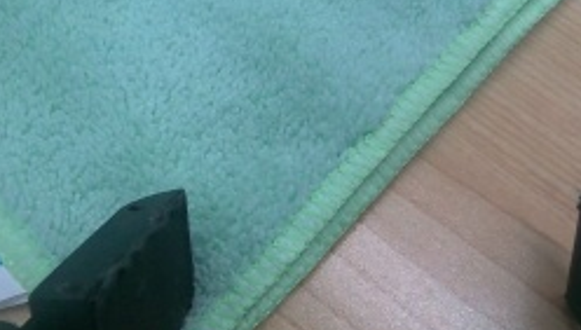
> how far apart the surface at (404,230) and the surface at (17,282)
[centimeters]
7.5 centimetres
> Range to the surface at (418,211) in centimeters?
10.9 centimetres
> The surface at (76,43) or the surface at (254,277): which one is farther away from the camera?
The surface at (76,43)
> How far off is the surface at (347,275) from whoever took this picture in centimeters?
10.3 centimetres
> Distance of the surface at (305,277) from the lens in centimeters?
10.4 centimetres
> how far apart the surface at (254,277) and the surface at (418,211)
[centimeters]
4.0 centimetres
